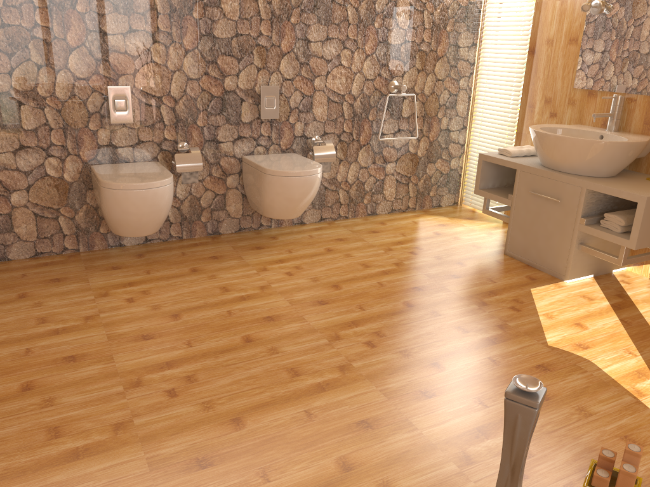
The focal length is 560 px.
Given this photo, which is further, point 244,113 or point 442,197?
point 442,197

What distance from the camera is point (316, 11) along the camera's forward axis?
344 centimetres

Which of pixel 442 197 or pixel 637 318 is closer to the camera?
pixel 637 318

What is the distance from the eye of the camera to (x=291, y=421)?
74.1 inches

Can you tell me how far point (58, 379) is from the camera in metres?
2.06

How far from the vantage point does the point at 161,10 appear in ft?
9.96

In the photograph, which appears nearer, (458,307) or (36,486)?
(36,486)

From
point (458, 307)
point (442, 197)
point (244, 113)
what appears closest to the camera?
point (458, 307)

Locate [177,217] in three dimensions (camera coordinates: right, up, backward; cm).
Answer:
(-90, 16, -344)

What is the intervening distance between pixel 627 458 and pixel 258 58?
2.76 metres

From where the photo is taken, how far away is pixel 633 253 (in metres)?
3.26

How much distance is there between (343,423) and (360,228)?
83.3 inches

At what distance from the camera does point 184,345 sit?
2.32 meters

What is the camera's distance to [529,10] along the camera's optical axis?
3.69 m

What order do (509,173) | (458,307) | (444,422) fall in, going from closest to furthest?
(444,422), (458,307), (509,173)

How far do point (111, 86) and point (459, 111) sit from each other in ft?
8.06

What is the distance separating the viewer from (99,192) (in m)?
2.86

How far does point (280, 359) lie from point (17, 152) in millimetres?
1841

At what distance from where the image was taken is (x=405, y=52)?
383 centimetres

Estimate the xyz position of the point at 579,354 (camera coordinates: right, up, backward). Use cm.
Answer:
(107, -47, -237)

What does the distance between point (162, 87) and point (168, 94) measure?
51mm

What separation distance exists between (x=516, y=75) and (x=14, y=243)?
11.3ft

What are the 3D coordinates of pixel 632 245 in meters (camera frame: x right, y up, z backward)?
(1.49, -0.01, -2.72)
